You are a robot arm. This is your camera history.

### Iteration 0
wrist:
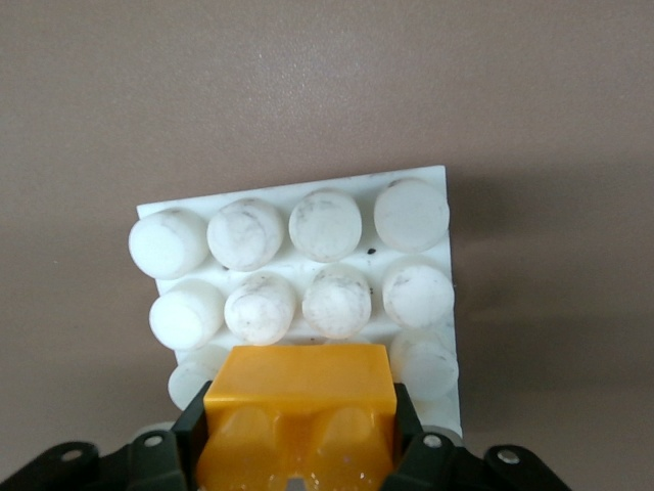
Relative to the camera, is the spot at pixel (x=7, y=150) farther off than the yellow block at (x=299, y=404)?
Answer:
yes

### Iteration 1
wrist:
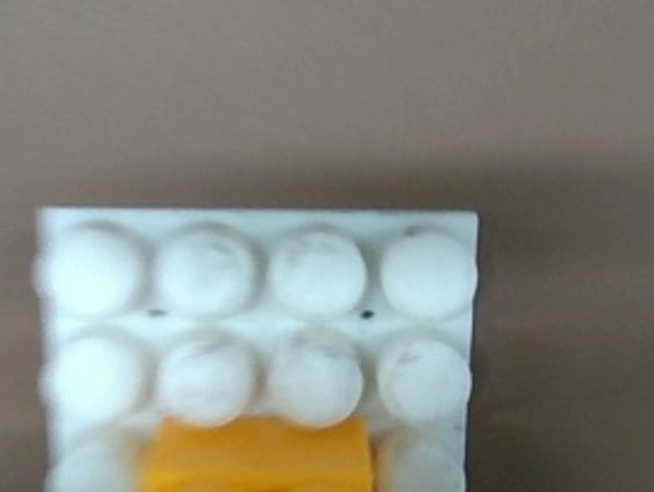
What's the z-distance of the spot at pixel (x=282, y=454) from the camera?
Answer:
It's about 26.1 cm away.
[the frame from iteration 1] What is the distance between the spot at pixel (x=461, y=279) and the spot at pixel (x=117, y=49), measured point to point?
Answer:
Roughly 12.1 cm.
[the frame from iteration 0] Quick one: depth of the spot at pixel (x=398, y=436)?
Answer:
Close to 12.4 cm.
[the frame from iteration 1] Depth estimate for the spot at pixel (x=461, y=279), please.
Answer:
The spot at pixel (x=461, y=279) sits about 27.5 cm away.
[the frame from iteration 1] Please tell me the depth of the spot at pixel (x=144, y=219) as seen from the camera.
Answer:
Close to 28.2 cm.
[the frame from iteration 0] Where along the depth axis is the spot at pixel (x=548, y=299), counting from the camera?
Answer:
16.9 cm from the camera.
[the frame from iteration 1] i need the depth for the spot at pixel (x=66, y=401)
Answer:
About 27.5 cm from the camera.
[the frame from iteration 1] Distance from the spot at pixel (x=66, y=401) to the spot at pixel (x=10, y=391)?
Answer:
It's about 3.1 cm.
